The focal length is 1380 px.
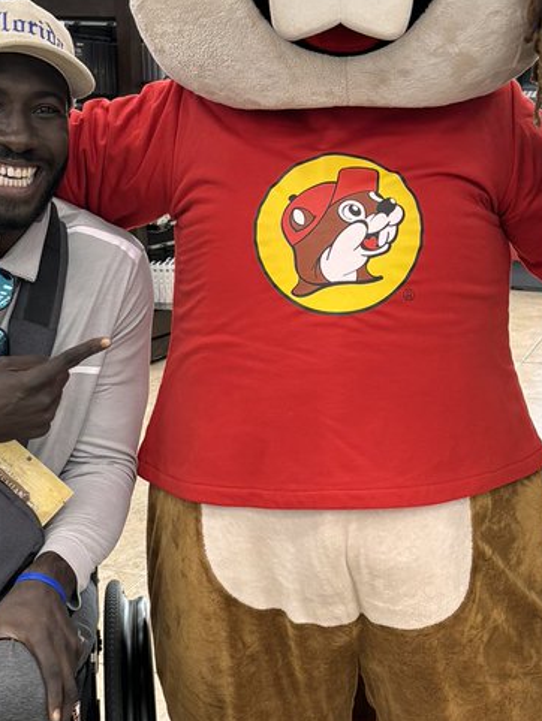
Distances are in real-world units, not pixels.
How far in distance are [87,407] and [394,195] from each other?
506 millimetres

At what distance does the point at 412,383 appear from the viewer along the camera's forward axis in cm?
182

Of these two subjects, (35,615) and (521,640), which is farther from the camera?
(521,640)

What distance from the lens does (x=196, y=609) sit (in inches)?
75.5

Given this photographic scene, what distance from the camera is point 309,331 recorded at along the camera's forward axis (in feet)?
5.95

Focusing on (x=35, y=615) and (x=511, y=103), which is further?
(x=511, y=103)

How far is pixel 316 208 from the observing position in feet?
5.96

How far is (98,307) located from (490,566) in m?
0.64

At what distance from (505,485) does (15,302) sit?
0.71m

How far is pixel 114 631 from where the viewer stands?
1.96 metres

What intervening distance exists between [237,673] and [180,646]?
0.09m

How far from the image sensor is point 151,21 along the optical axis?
184 centimetres

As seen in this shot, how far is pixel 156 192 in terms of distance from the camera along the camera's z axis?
1972 mm

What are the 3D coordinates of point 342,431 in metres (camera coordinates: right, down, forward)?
(0.09, 0.09, 1.81)

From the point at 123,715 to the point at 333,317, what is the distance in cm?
64

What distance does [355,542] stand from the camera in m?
1.83

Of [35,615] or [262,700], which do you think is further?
[262,700]

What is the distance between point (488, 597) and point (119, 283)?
2.20 ft

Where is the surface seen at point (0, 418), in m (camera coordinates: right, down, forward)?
(-0.34, 0.07, 1.73)

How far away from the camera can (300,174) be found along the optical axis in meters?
1.82

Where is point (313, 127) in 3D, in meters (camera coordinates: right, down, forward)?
(0.06, -0.30, 1.84)
